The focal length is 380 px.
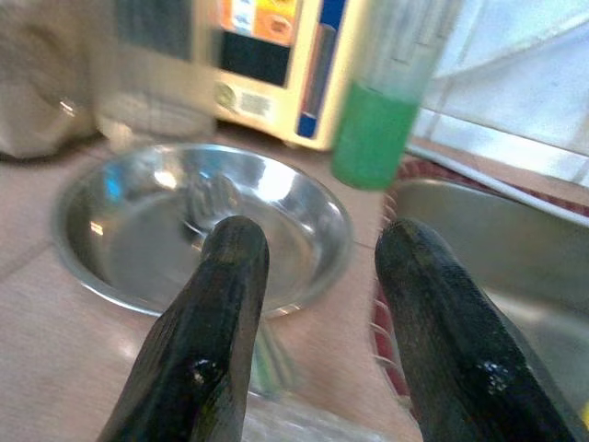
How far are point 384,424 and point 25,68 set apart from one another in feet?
0.907

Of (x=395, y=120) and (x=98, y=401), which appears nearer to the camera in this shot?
(x=98, y=401)

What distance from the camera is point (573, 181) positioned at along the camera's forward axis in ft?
1.486

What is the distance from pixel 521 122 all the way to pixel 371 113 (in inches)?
10.09

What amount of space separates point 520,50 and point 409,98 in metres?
0.209

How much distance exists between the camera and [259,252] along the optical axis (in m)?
0.090

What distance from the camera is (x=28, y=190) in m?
0.237

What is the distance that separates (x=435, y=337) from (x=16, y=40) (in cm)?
26.7

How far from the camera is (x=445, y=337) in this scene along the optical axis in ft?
0.207

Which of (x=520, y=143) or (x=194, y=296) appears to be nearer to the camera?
(x=194, y=296)

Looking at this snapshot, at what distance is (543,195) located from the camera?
405mm

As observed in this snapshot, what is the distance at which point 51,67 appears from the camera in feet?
0.760

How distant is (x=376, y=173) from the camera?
0.317m

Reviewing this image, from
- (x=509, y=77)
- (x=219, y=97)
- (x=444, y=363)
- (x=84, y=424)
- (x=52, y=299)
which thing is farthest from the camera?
(x=509, y=77)

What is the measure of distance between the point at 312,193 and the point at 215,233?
165 millimetres

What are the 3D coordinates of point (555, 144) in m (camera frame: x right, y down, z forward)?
(0.311, -0.091, 0.436)

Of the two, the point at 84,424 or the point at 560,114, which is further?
the point at 560,114

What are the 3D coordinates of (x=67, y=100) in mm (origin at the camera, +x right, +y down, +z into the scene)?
(-154, -81, 250)

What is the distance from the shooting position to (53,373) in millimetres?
149

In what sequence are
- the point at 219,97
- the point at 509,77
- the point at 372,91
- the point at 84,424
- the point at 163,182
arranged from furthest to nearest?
the point at 509,77 → the point at 219,97 → the point at 372,91 → the point at 163,182 → the point at 84,424

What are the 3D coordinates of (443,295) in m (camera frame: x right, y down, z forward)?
(0.028, 0.014, 0.069)

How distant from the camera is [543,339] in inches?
17.06

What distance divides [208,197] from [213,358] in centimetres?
20.7
